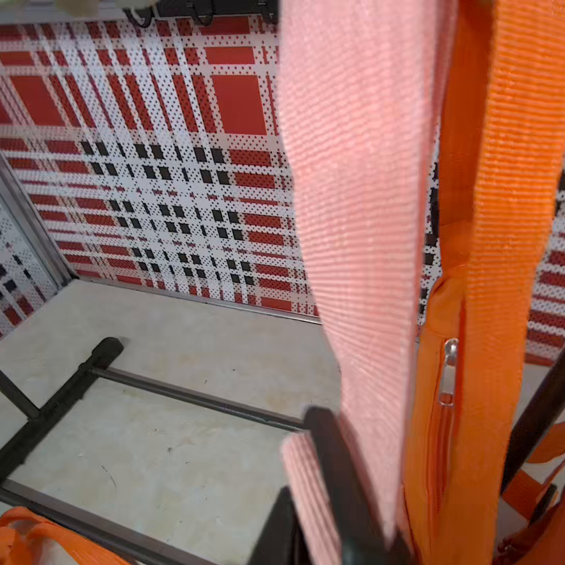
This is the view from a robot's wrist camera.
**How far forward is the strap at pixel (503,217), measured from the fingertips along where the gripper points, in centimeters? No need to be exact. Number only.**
2

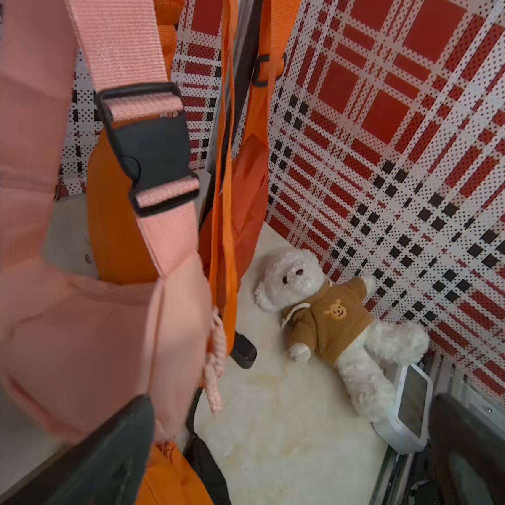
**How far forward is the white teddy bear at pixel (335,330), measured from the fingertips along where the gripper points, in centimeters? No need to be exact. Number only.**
31

